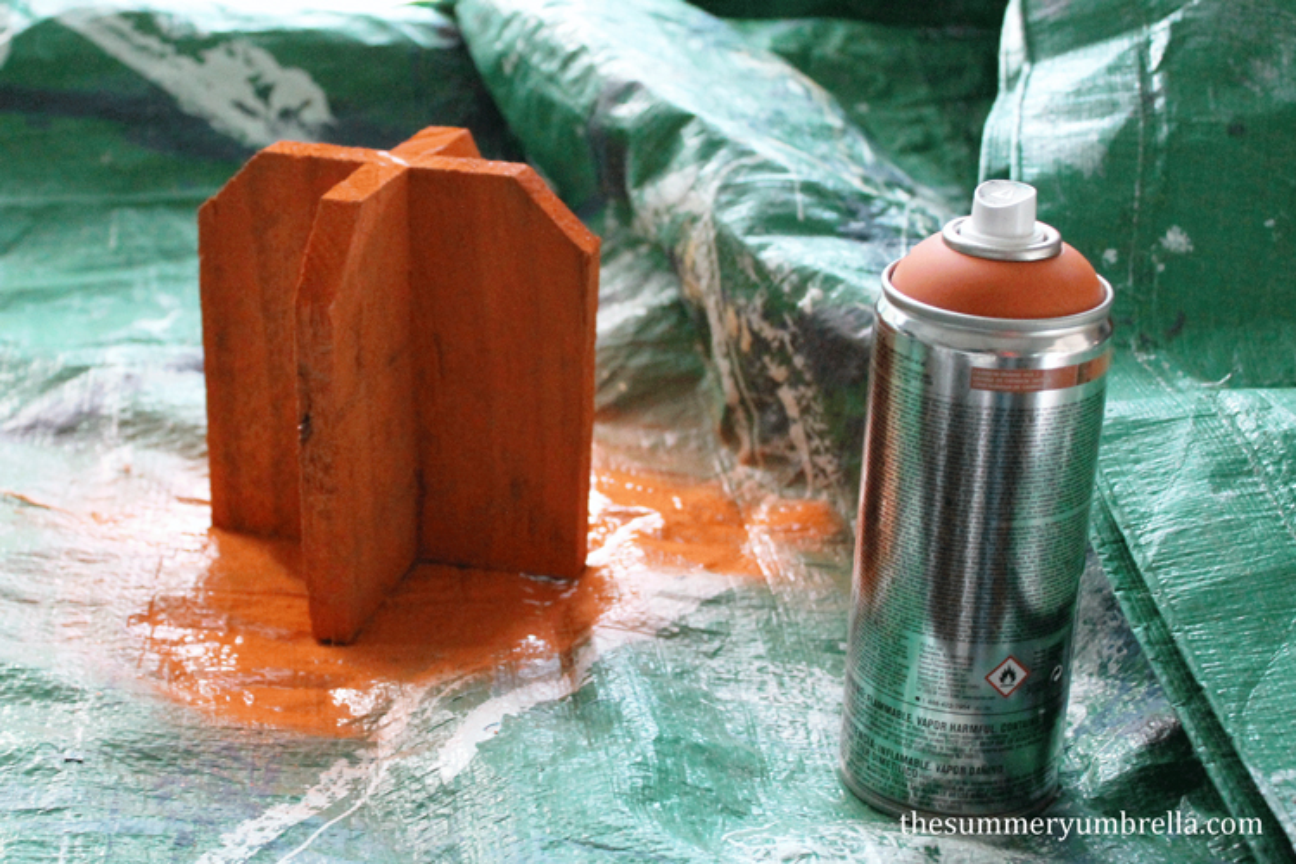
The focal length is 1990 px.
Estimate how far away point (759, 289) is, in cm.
84.6
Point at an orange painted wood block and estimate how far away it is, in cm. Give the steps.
Position in the image: (398, 367)
Endpoints: (363, 152), (432, 560)
Apparent span = sqrt((432 - 363)**2 + (560 - 152)**2) = 414 px
True span ~ 15.6 cm
Depth = focal length * true span / apparent span = 1990 * 15.6 / 414 = 75.0 cm
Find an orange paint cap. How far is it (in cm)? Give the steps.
Position in the image: (999, 263)
Endpoints: (902, 258), (1096, 273)
Apparent span = sqrt((1096 - 902)**2 + (273 - 258)**2) = 195 px
True span ~ 5.5 cm
Depth = focal length * true span / apparent span = 1990 * 5.5 / 195 = 56.1 cm
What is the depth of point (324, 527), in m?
0.707
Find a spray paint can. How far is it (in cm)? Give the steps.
Position in the image: (972, 512)
Endpoints: (940, 813), (1008, 185)
Apparent span = sqrt((1008 - 940)**2 + (813 - 185)**2) = 632 px
True span ~ 18.6 cm
Depth = focal length * true span / apparent span = 1990 * 18.6 / 632 = 58.6 cm
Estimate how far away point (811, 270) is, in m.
0.828
